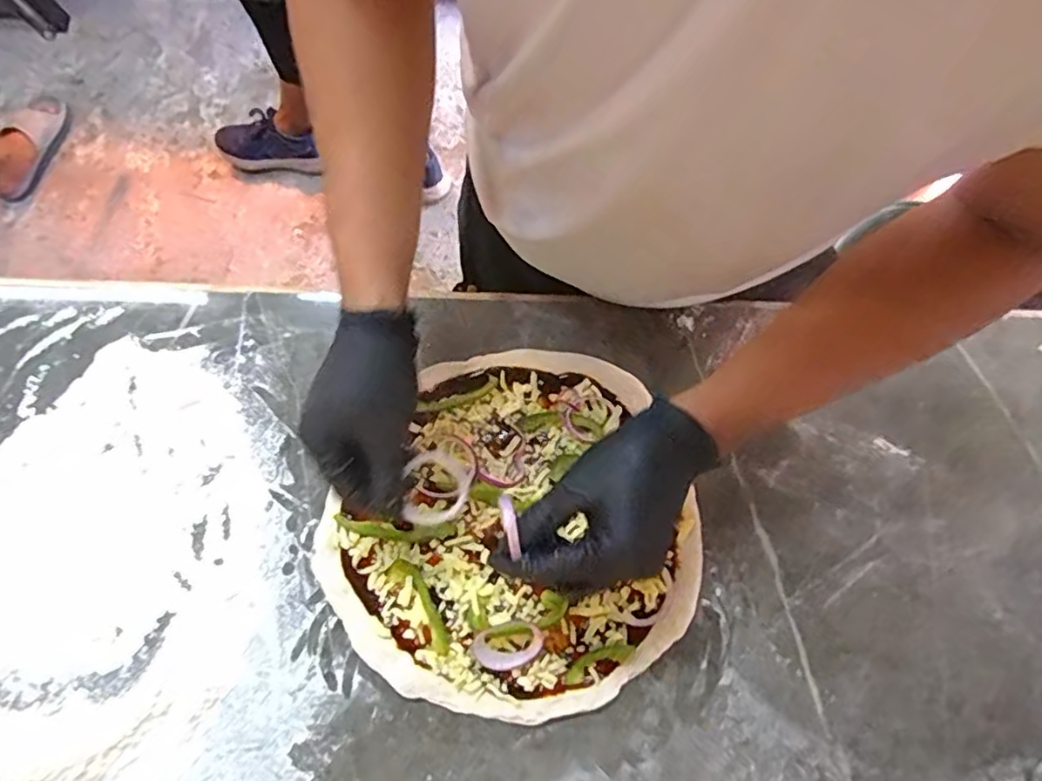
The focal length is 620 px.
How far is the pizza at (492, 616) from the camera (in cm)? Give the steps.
Opposite edges: (312, 538), (701, 535)
Actual size ≈ 32.2 cm
Apparent size = sqrt((701 - 312)^2 + (538 - 535)^2) = 389 px
Distance from the camera = focal length * actual size / apparent size = 620 * 32.2 / 389 = 51.3 cm
